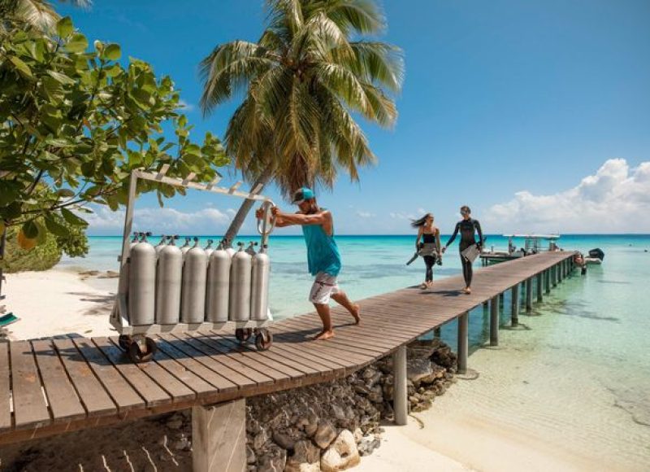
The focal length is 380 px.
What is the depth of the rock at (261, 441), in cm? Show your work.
Edge pixels: (266, 429), (254, 449)
True span: about 27.7 cm
Span in pixels = sqrt((266 - 254)^2 + (449 - 429)^2) = 23 px
Distance = focal length * true span / span in pixels = 380 * 27.7 / 23 = 457.7 cm
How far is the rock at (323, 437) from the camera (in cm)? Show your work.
Edge pixels: (333, 424), (316, 445)
True span: about 34.4 cm
Span in pixels = sqrt((333 - 316)^2 + (445 - 424)^2) = 27 px
Distance = focal length * true span / span in pixels = 380 * 34.4 / 27 = 484.1 cm
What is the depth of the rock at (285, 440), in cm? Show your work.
Edge pixels: (272, 436), (294, 445)
True span: about 30.0 cm
Span in pixels = sqrt((294 - 272)^2 + (445 - 436)^2) = 24 px
Distance = focal length * true span / span in pixels = 380 * 30.0 / 24 = 475.0 cm
